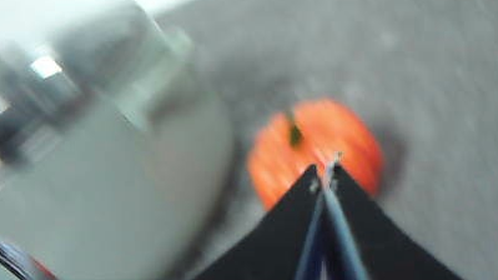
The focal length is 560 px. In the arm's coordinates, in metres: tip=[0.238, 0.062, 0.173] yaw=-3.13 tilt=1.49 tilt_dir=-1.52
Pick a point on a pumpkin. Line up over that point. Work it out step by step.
Pumpkin: at (315, 146)
Where the gripper would land: below the picture
Offset right in the picture ~ -0.050 m
Offset up in the picture ~ 0.171 m
Picture right, in the arm's axes = (cos(yaw), sin(yaw)) = (cos(-3.13), sin(-3.13)) = (-1.000, -0.012)
Picture up, in the arm's axes = (-sin(yaw), cos(yaw)) = (0.012, -1.000)
Move = offset right * picture right + offset up * picture up = -0.050 * (-1.000, -0.012) + 0.171 * (0.012, -1.000) = (0.052, -0.170) m
Goal = tip + move = (0.238, 0.062) + (0.052, -0.170) = (0.290, -0.108) m
Length of the move = sqrt(0.052**2 + (-0.170)**2) = 0.178 m
Lined up before the move (within 0.02 m)? 0.178 >= 0.02, so no
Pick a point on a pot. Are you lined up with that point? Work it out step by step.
Pot: at (79, 159)
Where the gripper would land: below the picture
Offset right in the picture ~ -0.174 m
Offset up in the picture ~ 0.162 m
Picture right, in the arm's axes = (cos(yaw), sin(yaw)) = (cos(-3.13), sin(-3.13)) = (-1.000, -0.012)
Picture up, in the arm's axes = (-sin(yaw), cos(yaw)) = (0.012, -1.000)
Move = offset right * picture right + offset up * picture up = -0.174 * (-1.000, -0.012) + 0.162 * (0.012, -1.000) = (0.176, -0.160) m
Goal = tip + move = (0.238, 0.062) + (0.176, -0.160) = (0.414, -0.098) m
Length of the move = sqrt(0.176**2 + (-0.160)**2) = 0.238 m
Lined up (within 0.02 m)? 0.238 >= 0.02, so no
